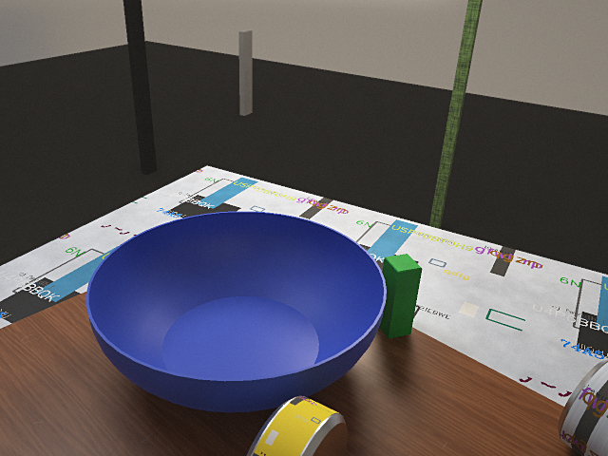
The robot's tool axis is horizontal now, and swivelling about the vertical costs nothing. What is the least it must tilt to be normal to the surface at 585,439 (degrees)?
~2 deg
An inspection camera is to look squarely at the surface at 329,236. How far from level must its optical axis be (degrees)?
~4 deg
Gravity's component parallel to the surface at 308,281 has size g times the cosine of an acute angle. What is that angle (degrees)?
~50 deg
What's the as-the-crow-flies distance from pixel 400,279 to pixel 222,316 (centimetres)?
~17 centimeters
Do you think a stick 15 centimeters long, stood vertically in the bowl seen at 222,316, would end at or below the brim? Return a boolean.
false
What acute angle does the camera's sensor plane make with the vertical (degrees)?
~28 deg
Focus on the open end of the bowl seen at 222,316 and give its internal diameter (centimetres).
~24 centimeters
